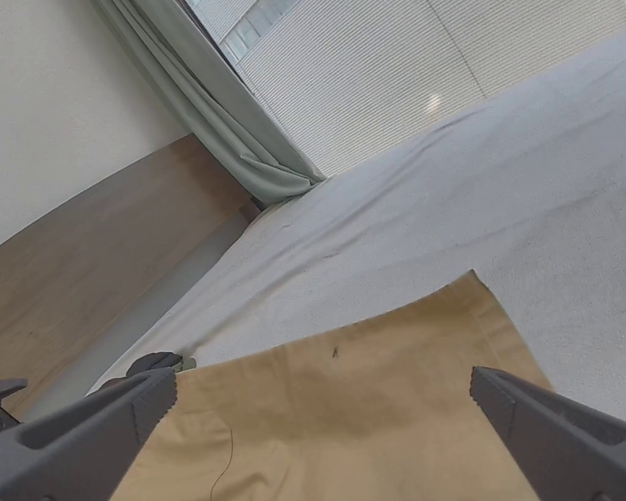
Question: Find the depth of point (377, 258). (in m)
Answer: I'd say 0.440m.

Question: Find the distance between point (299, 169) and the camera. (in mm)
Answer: Around 1217mm.

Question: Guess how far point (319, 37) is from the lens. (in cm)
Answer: 98.4cm, roughly.

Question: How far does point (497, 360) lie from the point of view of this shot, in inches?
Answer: Its depth is about 7.4in.

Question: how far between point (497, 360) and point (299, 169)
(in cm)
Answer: About 111.5cm, straight-line.

